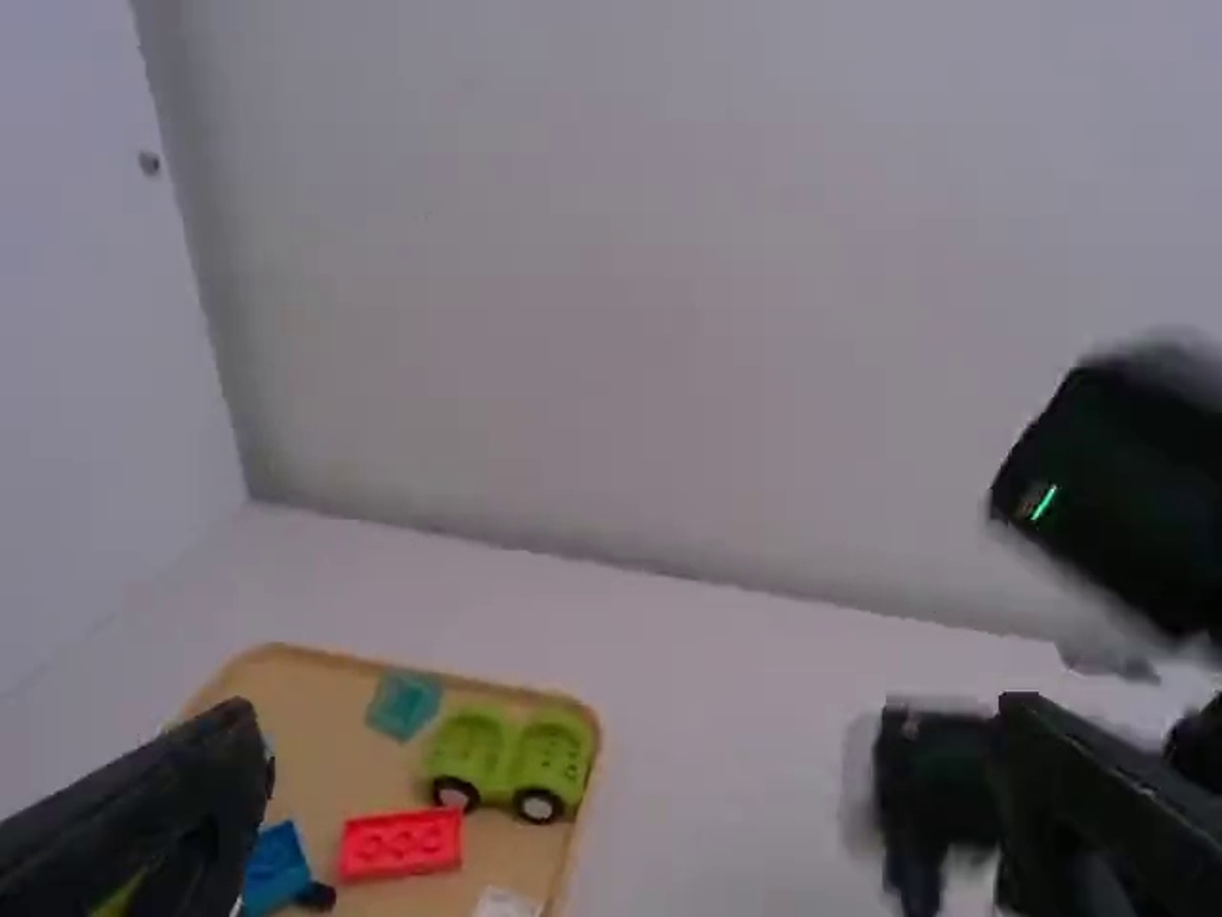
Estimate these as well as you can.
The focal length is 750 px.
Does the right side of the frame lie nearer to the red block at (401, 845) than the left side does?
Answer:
No.
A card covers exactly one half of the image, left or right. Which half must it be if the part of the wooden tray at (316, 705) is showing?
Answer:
Right.
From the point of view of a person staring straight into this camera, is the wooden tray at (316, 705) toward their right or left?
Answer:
Right.
